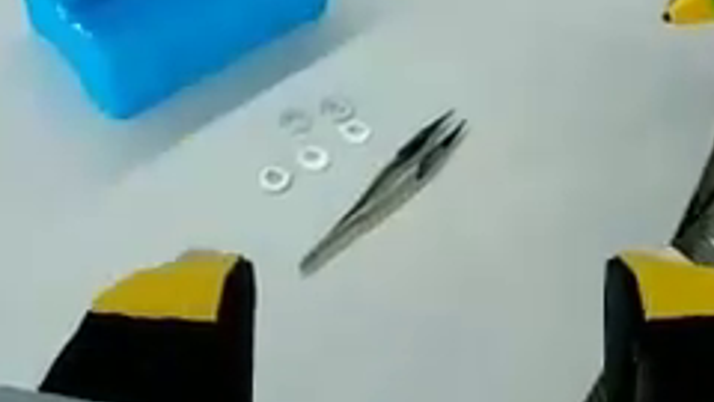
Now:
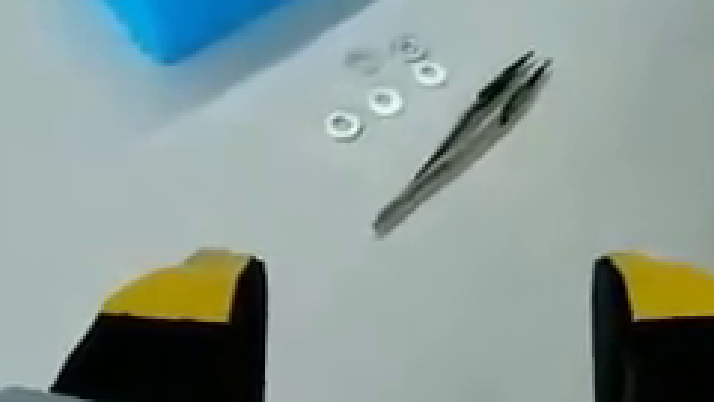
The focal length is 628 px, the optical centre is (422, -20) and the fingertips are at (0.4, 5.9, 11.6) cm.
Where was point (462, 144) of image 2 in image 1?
[381, 197]
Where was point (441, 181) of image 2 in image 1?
[361, 229]
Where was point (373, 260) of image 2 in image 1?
[300, 299]
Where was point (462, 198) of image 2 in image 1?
[380, 245]
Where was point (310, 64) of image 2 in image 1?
[248, 122]
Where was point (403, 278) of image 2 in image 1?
[327, 317]
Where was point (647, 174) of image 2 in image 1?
[554, 222]
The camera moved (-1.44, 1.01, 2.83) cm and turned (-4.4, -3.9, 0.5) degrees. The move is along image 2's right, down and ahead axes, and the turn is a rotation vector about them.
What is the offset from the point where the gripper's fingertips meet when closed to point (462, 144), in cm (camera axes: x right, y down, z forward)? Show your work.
Match in image 1: (381, 197)
Lens distortion: small
Corrected for the turn = (381, 197) rotated by (4.4, 3.9, -0.5) degrees = (426, 144)
Disparity in x = 426 - 462 = -36 px
Pixels from centre = 426 - 422 = 4 px
Depth = (focal length × move right - pixels from centre × move ahead) / disparity = (628 × (-1.44) - 4 × 2.83) / (-36) = (-904.32 - 11.32) / (-36) = -915.64 / (-36) = 25.4 cm
Right of the camera ≈ 1.7 cm
Down from the camera ≈ 6.8 cm
From the fingertips = (right, down, depth) - fingertips = (1.7, 6.8, 25.4) - (0.4, 5.9, 11.6) = (1.3, 0.9, 13.8) cm
Between the fingers? no
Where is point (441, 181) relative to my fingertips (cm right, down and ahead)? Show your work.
Match in image 1: (361, 229)
Lens distortion: too large to triangulate
Depth by eye ≈ 23.1 cm
Right of the camera ≈ 0.7 cm
Down from the camera ≈ 7.7 cm
From the fingertips = (right, down, depth) - fingertips = (0.7, 7.7, 23.1) - (0.4, 5.9, 11.6) = (0.3, 1.8, 11.5) cm
Between the fingers? no
